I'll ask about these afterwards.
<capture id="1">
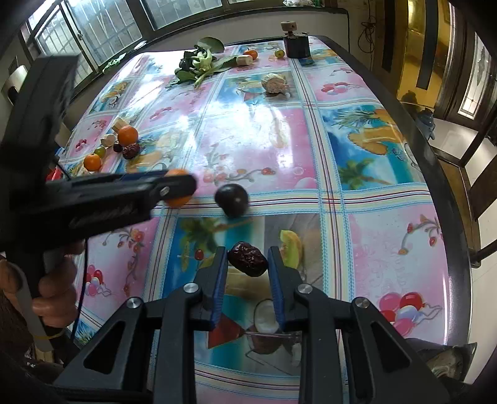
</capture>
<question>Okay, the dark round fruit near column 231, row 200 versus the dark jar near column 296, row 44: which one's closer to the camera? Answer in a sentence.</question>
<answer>Checking the dark round fruit near column 231, row 200 against the dark jar near column 296, row 44, the one with less depth is the dark round fruit.</answer>
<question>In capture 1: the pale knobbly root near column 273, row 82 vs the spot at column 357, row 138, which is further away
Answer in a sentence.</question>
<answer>Given the pale knobbly root near column 273, row 82 and the spot at column 357, row 138, the farther one from the lens is the pale knobbly root near column 273, row 82.</answer>
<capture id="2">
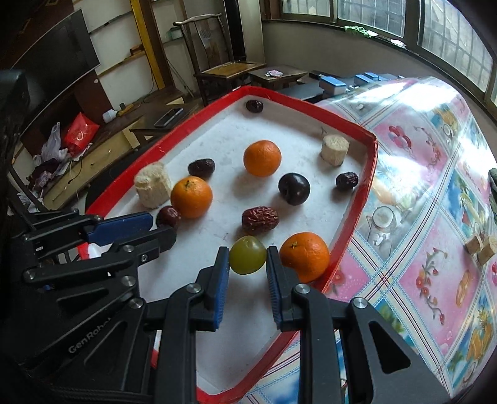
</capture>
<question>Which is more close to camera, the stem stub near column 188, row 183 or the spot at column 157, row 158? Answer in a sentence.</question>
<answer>Comparing the stem stub near column 188, row 183 with the spot at column 157, row 158, the nearer to the camera is the stem stub near column 188, row 183.</answer>
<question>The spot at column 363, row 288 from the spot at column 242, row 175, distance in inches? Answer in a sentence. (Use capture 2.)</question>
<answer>Between the spot at column 363, row 288 and the spot at column 242, row 175, the distance is 6.1 inches.</answer>
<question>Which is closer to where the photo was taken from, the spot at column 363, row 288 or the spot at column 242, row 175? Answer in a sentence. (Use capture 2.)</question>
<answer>From the camera's viewpoint, the closer of the spot at column 363, row 288 and the spot at column 242, row 175 is the spot at column 363, row 288.</answer>
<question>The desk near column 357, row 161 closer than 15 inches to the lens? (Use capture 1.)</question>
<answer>yes</answer>
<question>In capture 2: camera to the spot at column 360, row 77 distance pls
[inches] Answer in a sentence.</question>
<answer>Seen from the camera, the spot at column 360, row 77 lies at a depth of 10.8 inches.</answer>
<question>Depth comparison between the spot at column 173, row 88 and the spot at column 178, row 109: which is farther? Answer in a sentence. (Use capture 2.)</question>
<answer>Of the spot at column 173, row 88 and the spot at column 178, row 109, the one sitting further away is the spot at column 173, row 88.</answer>
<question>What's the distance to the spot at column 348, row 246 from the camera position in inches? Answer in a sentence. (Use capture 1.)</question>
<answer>The spot at column 348, row 246 sits 4.9 inches from the camera.</answer>
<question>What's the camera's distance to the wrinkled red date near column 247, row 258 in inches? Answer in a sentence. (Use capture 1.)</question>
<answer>The wrinkled red date near column 247, row 258 sits 4.5 inches from the camera.</answer>
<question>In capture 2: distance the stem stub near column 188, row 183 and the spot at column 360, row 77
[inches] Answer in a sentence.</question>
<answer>The estimated distance from the spot at column 360, row 77 to the stem stub near column 188, row 183 is 15.5 inches.</answer>
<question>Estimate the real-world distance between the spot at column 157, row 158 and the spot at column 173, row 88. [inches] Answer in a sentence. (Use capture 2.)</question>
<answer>The estimated distance from the spot at column 173, row 88 to the spot at column 157, row 158 is 68.4 inches.</answer>
